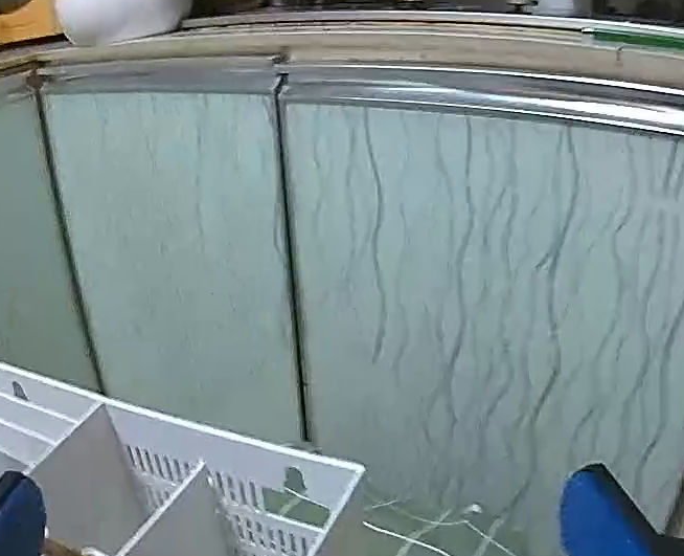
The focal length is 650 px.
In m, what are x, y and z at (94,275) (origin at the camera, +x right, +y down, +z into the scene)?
(-0.377, -0.005, 0.934)

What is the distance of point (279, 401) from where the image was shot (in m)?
0.793

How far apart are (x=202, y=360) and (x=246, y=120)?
355 mm

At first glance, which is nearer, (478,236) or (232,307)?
(478,236)

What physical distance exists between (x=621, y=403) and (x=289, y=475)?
14.81 inches

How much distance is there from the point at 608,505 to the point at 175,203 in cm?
72.1

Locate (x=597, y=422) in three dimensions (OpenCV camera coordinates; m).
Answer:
(0.237, 0.130, 0.549)

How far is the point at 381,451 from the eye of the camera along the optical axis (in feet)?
2.392

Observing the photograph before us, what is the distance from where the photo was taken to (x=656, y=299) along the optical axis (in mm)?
478

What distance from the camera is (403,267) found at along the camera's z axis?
61.4 cm

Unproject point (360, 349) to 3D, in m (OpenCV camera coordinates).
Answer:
(0.020, 0.076, 0.686)

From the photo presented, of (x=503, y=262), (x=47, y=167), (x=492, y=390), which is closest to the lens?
(x=503, y=262)

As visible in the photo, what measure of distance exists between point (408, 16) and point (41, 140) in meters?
0.583

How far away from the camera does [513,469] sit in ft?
2.054

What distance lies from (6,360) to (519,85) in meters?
0.826

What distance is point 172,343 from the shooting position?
882 mm

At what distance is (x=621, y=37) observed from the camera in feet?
1.513

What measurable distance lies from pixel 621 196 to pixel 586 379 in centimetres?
17.0

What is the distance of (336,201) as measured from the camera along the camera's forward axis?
2.067ft

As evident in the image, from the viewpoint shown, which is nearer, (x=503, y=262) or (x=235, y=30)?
(x=503, y=262)

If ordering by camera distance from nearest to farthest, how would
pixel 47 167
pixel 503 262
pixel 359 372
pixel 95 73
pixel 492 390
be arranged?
1. pixel 503 262
2. pixel 492 390
3. pixel 359 372
4. pixel 95 73
5. pixel 47 167

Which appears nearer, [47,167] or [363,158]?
[363,158]

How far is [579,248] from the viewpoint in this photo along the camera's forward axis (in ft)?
1.652
